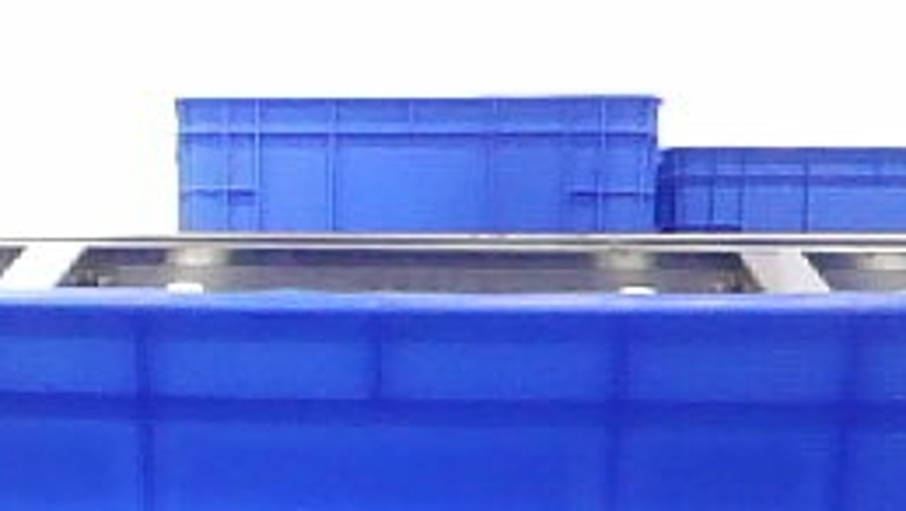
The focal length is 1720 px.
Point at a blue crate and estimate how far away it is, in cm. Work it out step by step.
Position in the image: (362, 162)
Opposite edges: (179, 167), (651, 163)
Span in the image = sqrt((651 - 179)^2 + (167 - 163)^2) = 472 px
True span: about 41.7 cm
Distance from the camera = focal length * true span / span in the image = 1720 * 41.7 / 472 = 152.0 cm
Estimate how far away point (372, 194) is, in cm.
153.9
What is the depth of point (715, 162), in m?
1.814
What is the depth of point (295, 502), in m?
0.519
